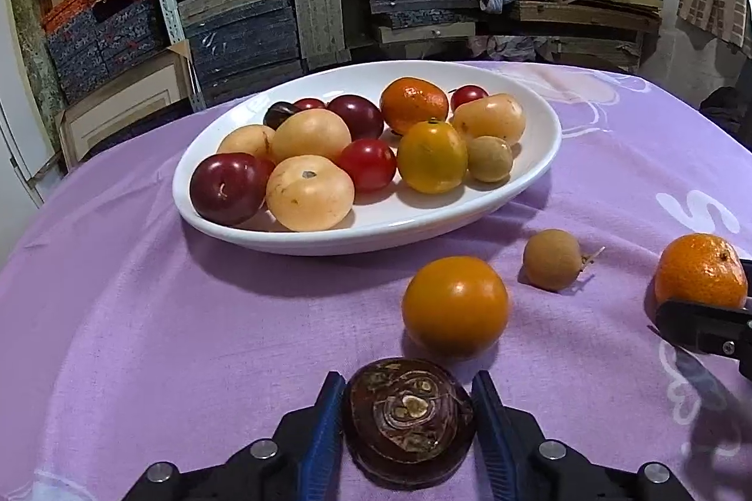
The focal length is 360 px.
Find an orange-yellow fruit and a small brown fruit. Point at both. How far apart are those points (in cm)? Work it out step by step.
Orange-yellow fruit: pixel (455, 305), depth ≈ 11.4 cm
Small brown fruit: pixel (553, 260), depth ≈ 14.1 cm
Offset in the image plane ≈ 4.8 cm
Depth offset = 14.1 - 11.4 = 2.7 cm
Distance = √(offset in the image plane² + depth offset²) = √(4.8² + 2.7²) = 5.5 cm
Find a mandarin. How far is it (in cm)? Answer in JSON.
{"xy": [701, 273], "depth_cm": 11.3}
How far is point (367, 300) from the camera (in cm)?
15.6
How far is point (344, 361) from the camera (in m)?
0.138
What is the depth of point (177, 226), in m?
0.207
